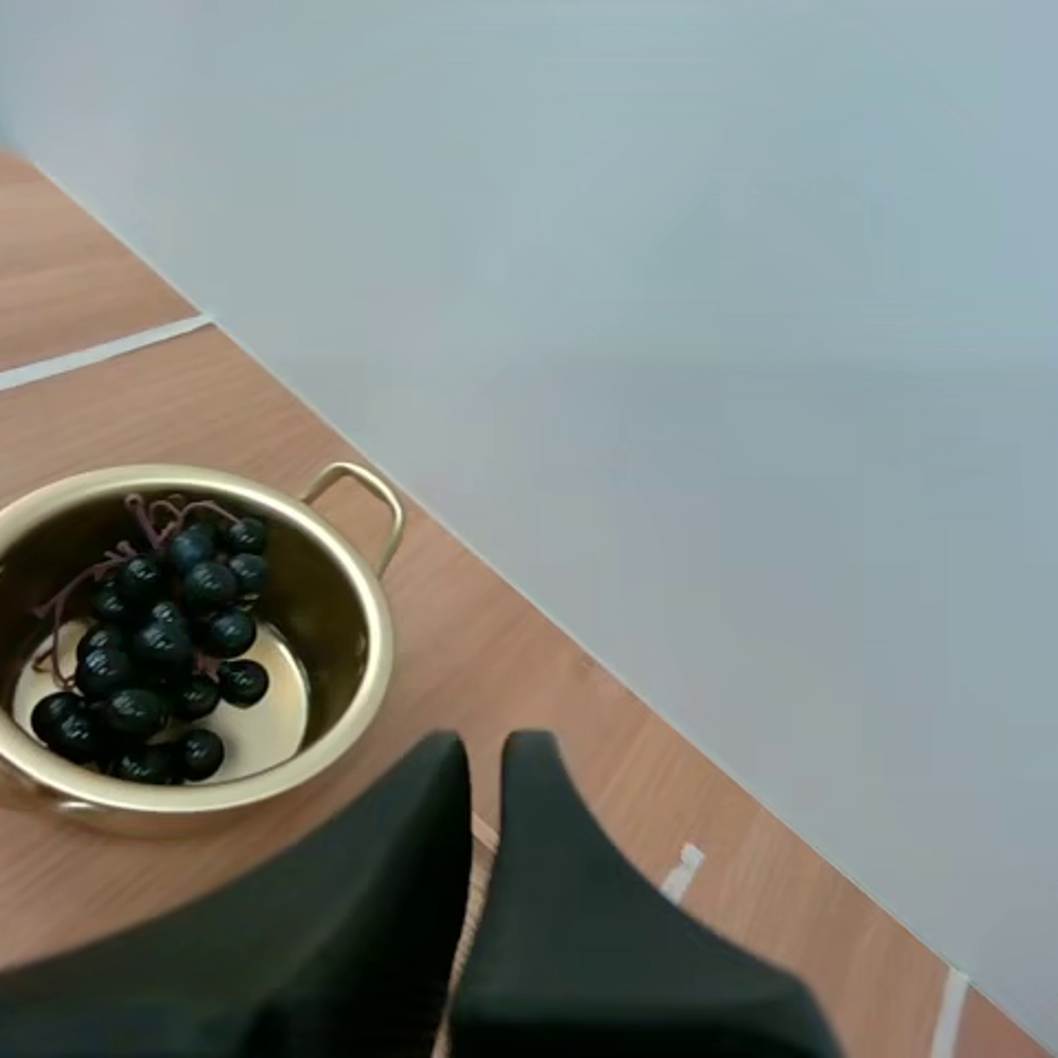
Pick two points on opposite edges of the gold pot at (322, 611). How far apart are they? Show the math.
True size: about 15.3 cm
Edges: (138, 466), (142, 834)
Size in the image = sqrt((142 - 138)^2 + (834 - 466)^2) = 368 px
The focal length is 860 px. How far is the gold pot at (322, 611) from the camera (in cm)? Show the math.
Depth = focal length * true size / size in the image = 860 * 15.3 / 368 = 35.8 cm
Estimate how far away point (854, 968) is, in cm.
45.4
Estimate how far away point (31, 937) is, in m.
0.307
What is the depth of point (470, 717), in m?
0.453
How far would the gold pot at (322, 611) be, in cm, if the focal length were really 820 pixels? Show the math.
Depth = focal length * true size / size in the image = 820 * 15.3 / 368 = 34.1 cm
